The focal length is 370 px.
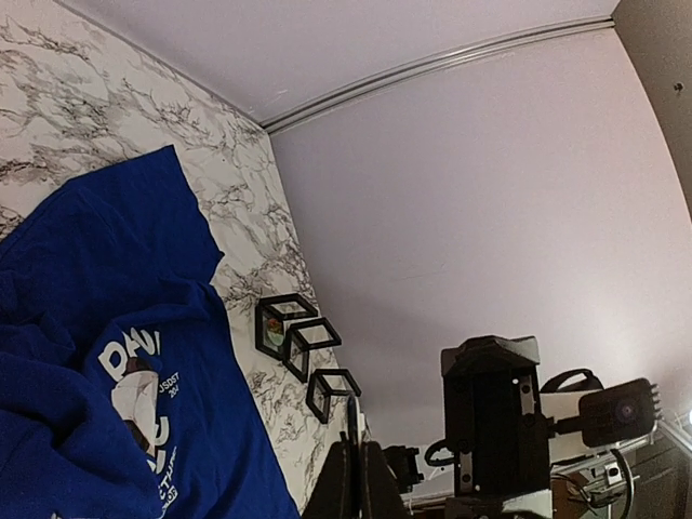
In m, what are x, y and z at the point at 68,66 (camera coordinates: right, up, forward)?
(-0.306, 0.215, 0.268)

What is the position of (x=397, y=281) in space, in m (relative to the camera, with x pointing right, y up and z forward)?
(0.097, -0.033, 0.803)

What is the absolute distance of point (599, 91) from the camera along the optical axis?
2.191 ft

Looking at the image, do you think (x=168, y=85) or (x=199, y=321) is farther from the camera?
(x=168, y=85)

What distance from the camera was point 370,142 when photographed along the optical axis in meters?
0.805

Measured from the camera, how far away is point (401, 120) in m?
0.786

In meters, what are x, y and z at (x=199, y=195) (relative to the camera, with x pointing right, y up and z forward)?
(-0.217, 0.101, 0.478)

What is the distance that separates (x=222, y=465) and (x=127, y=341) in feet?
0.618

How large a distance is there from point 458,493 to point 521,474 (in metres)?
0.046

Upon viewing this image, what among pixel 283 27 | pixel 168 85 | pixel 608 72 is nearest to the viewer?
pixel 168 85

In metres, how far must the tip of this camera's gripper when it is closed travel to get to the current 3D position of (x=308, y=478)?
0.498

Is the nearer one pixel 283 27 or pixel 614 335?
pixel 283 27

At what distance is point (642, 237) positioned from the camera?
0.662m

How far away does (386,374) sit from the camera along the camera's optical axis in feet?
2.677

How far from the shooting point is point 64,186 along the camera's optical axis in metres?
0.251

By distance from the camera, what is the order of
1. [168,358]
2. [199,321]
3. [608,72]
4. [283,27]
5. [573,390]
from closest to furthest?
1. [573,390]
2. [168,358]
3. [199,321]
4. [283,27]
5. [608,72]

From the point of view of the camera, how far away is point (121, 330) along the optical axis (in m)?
0.252

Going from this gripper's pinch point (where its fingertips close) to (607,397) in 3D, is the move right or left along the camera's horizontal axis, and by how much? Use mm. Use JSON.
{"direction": "right", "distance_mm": 159}

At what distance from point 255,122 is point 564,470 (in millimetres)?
1128

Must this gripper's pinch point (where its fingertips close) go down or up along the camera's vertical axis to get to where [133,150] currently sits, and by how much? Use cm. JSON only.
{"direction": "up", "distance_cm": 18.9}

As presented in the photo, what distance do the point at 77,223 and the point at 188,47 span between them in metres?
0.384

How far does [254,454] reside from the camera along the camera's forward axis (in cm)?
39.7

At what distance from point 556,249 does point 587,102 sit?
0.367 m

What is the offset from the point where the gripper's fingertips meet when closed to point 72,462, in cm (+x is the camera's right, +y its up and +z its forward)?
(-11.8, -2.9, 1.3)

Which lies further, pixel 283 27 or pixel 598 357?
pixel 598 357

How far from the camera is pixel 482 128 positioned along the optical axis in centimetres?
74.4

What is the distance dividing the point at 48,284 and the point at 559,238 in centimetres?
85.6
